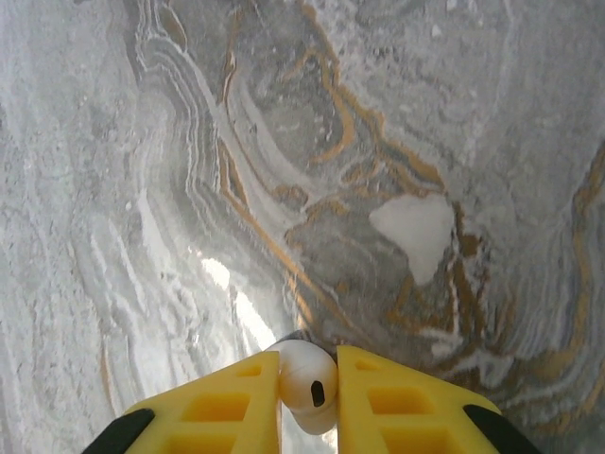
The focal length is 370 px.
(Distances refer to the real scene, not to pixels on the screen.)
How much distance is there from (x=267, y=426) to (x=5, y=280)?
0.440 ft

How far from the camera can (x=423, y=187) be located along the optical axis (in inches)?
3.51

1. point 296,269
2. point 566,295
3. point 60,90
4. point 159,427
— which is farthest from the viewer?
point 60,90

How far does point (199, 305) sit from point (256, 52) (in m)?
0.075

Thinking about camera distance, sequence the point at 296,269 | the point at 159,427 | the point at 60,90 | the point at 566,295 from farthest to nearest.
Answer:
the point at 60,90
the point at 296,269
the point at 566,295
the point at 159,427

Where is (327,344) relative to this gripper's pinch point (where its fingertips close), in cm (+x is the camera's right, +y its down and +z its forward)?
(0.5, -0.4, 0.5)

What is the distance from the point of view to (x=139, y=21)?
0.116 meters

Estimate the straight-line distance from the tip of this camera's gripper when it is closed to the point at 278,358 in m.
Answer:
0.012

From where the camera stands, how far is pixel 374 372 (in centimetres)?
7.7

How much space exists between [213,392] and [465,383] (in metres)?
0.059

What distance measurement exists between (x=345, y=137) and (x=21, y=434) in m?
0.162

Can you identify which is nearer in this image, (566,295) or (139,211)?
(566,295)

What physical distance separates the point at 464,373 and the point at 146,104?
0.118m

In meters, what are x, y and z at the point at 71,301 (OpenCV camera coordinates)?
(-0.082, 0.026, 0.129)

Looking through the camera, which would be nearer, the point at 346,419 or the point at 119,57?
the point at 346,419

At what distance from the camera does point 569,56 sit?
0.079 m

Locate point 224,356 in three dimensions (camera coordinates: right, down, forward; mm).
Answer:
(-23, 38, 109)

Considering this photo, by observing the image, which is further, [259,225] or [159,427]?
[259,225]

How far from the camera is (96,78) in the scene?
122 mm

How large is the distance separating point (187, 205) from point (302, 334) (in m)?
0.051

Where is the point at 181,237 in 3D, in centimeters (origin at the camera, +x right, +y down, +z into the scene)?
(-3.8, 0.3, 11.3)

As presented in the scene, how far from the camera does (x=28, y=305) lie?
13.6 cm

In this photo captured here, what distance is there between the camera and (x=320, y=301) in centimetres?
9.9

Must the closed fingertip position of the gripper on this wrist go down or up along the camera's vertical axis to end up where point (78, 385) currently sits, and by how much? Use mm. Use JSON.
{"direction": "down", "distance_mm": 20}

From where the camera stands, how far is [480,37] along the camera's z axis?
0.084 metres

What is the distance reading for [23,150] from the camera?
13.5 centimetres

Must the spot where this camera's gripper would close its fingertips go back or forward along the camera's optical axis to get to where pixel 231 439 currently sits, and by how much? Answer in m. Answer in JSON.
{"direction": "back", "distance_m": 0.036}
